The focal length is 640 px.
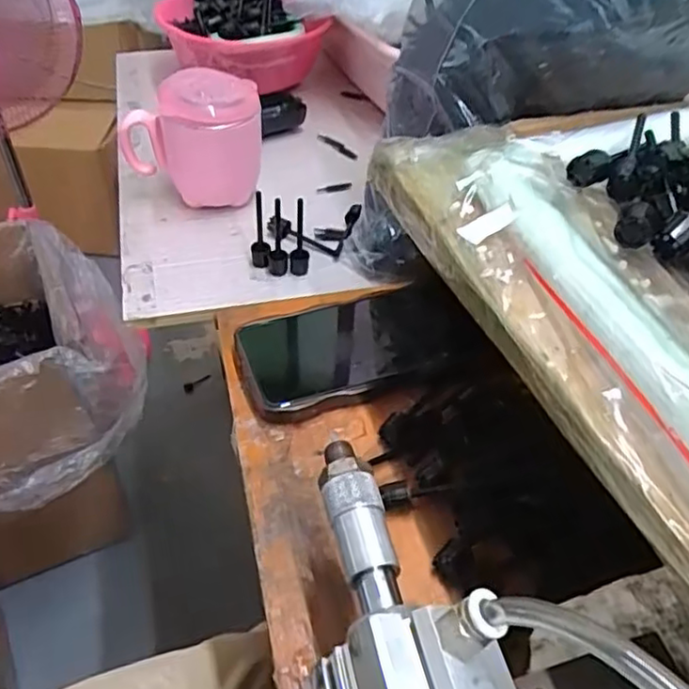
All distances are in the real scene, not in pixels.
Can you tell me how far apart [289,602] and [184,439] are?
0.946 m

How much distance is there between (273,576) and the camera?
31.9 cm

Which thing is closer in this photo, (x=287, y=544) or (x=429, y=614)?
(x=429, y=614)

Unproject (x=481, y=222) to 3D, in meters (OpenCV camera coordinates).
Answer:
(0.061, -0.055, 0.289)

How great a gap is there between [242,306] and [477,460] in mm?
197

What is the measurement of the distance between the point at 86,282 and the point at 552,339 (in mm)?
940

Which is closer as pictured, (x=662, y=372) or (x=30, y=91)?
(x=662, y=372)

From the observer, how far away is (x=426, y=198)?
0.313m

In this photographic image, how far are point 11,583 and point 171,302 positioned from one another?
0.797 m

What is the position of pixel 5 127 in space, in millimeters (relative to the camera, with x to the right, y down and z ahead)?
(-511, -327, 921)

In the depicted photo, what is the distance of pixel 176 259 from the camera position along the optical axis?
1.608 ft

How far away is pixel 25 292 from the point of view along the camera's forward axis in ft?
3.315

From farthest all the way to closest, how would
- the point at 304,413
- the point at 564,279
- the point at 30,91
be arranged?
1. the point at 30,91
2. the point at 304,413
3. the point at 564,279

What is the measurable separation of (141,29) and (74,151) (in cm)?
32.5

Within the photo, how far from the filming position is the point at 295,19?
642 millimetres

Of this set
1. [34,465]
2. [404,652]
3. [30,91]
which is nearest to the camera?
[404,652]

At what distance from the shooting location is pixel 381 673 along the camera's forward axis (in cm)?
20.4

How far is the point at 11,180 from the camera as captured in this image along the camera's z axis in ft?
4.796

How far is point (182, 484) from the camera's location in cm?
116.4

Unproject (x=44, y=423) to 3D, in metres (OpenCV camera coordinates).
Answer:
(-0.417, 0.109, 0.874)

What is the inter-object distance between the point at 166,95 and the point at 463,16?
23.2 cm

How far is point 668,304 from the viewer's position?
25.5 centimetres

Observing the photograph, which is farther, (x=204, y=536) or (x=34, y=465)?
(x=204, y=536)
